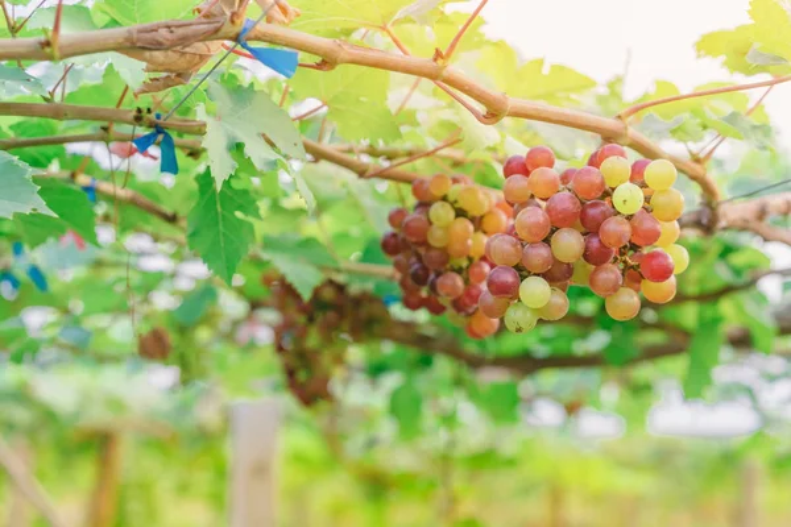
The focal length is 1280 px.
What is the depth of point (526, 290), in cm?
78.5
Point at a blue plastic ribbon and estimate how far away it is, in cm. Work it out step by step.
Location: (270, 54)
Edge pixels: (239, 33), (295, 71)
Apparent size = sqrt((295 - 239)^2 + (71 - 33)^2) = 68 px
Physical size ≈ 4.2 cm
Distance = focal length * physical size / apparent size = 1280 * 4.2 / 68 = 79.1 cm
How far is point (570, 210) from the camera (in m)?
0.789
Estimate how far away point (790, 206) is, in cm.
108.4
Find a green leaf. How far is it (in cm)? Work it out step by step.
Location: (220, 225)
Edge pixels: (210, 170), (226, 282)
Apparent size = sqrt((226 - 210)^2 + (282 - 170)^2) = 113 px
Physical size ≈ 8.6 cm
Distance = focal length * physical size / apparent size = 1280 * 8.6 / 113 = 97.4 cm
